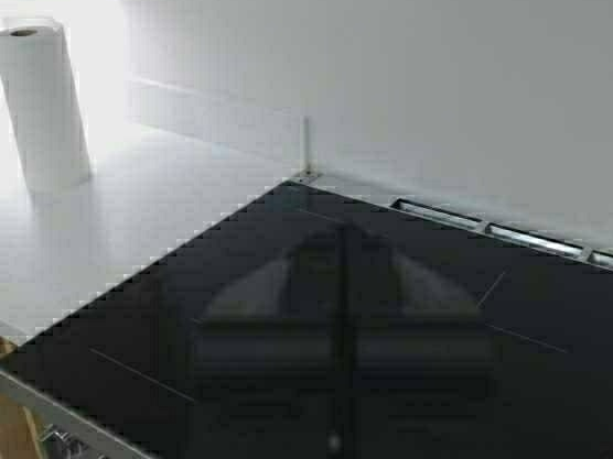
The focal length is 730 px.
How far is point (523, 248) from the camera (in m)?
0.974
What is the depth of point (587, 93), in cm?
90.5
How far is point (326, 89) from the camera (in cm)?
110.5
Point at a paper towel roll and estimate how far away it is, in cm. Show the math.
Location: (44, 106)
Opposite edges: (9, 110), (77, 96)
Span in pixels = √((77 − 9)² + (110 − 96)²) = 69 px
Physical span ≈ 9.7 cm
Distance = focal length × physical span / span in pixels = 730 × 9.7 / 69 = 102.6 cm
